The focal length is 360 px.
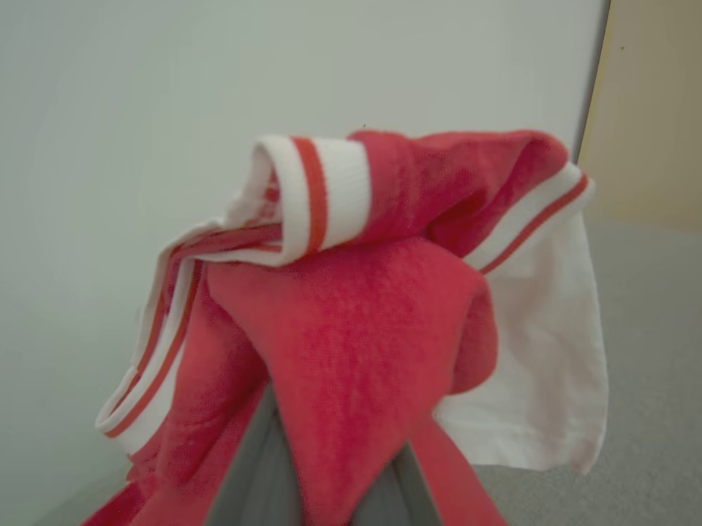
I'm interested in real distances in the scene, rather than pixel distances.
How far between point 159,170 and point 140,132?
0.040 meters

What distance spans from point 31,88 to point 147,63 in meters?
0.104

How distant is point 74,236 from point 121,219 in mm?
48

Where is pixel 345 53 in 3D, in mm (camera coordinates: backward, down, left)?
(-479, -269, 8)

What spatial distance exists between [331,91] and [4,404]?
1.729ft

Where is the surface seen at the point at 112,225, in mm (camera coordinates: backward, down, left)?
(-369, -41, 254)

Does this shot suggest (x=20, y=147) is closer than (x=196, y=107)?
Yes

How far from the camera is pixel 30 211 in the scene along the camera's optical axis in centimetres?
32.3

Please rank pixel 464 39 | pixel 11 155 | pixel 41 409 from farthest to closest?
pixel 464 39 > pixel 41 409 > pixel 11 155

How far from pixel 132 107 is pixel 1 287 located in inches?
8.63

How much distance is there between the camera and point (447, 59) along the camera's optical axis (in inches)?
23.14

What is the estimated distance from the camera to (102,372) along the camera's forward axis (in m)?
0.392

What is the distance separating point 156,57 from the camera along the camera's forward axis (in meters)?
0.354

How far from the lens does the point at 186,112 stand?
385 millimetres

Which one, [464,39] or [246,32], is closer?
[246,32]

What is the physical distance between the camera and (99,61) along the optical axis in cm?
32.6

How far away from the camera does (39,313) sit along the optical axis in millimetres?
347

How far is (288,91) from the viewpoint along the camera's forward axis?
17.62 inches

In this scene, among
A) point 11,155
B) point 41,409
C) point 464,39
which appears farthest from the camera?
point 464,39

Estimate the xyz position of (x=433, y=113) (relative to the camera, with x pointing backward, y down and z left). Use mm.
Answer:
(-603, -240, -132)

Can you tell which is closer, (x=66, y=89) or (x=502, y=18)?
(x=66, y=89)

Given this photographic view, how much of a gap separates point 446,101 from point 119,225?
518mm

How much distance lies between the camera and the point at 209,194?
422 millimetres
